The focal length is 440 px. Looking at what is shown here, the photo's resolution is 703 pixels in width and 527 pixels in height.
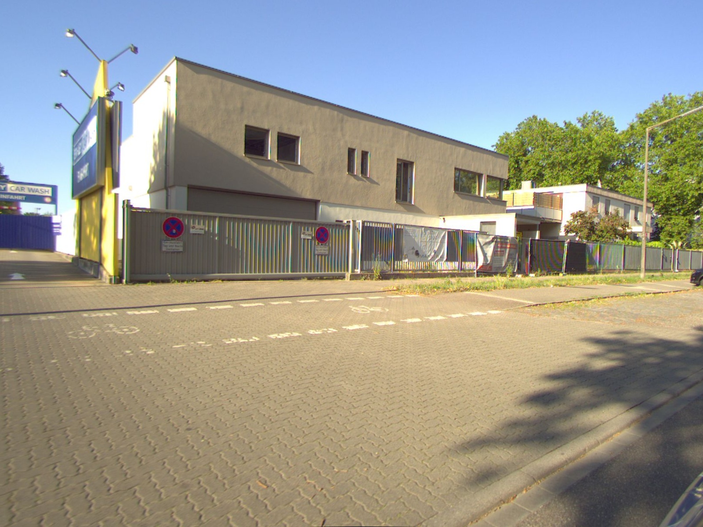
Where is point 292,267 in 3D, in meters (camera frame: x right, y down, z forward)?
(-1.97, 0.14, 14.71)

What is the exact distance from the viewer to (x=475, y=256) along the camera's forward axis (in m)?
20.1

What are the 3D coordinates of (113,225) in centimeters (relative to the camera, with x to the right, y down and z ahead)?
(-612, -96, 1140)

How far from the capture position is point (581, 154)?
5261 cm

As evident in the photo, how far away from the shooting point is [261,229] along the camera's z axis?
14.0m

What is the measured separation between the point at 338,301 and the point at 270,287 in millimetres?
2664

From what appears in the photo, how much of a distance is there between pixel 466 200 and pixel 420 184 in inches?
169

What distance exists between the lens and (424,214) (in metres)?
24.9

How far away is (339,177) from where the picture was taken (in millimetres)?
21087

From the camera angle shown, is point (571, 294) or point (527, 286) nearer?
point (571, 294)

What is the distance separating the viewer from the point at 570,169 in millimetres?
52076

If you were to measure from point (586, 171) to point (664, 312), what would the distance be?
4859cm

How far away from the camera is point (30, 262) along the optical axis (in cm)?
1646

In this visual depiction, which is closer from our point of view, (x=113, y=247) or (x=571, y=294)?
(x=113, y=247)

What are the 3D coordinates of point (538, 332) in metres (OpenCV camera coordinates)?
(3.34, 1.18, 7.69)

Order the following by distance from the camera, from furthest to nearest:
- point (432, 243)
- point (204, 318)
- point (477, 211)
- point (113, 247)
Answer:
point (477, 211)
point (432, 243)
point (113, 247)
point (204, 318)

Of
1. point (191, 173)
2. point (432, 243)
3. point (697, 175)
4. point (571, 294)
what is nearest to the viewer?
point (571, 294)

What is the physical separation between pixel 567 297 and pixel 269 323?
924 centimetres

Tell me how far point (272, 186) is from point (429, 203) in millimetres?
10081

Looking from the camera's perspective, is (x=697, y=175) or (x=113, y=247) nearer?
(x=113, y=247)

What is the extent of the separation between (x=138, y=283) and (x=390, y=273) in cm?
871

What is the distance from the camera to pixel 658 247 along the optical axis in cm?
3506

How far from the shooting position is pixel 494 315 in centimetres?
923
